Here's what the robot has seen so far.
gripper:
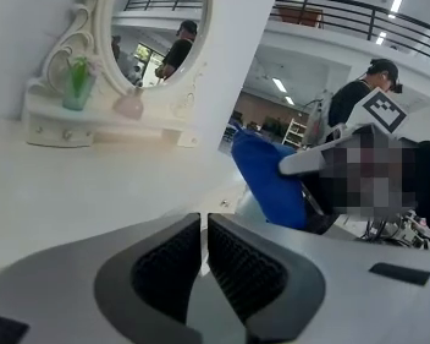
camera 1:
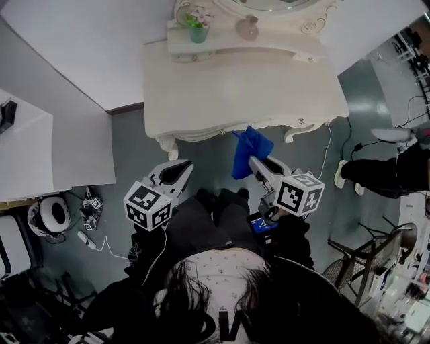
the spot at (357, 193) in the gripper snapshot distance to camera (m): 0.208
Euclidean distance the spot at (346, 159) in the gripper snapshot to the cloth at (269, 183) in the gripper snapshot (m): 0.100
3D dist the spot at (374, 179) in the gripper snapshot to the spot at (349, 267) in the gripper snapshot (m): 0.193
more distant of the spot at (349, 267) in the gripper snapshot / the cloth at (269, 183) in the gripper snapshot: cloth at (269, 183) in the gripper snapshot
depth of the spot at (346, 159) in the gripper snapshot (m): 0.202
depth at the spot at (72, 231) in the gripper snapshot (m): 0.237
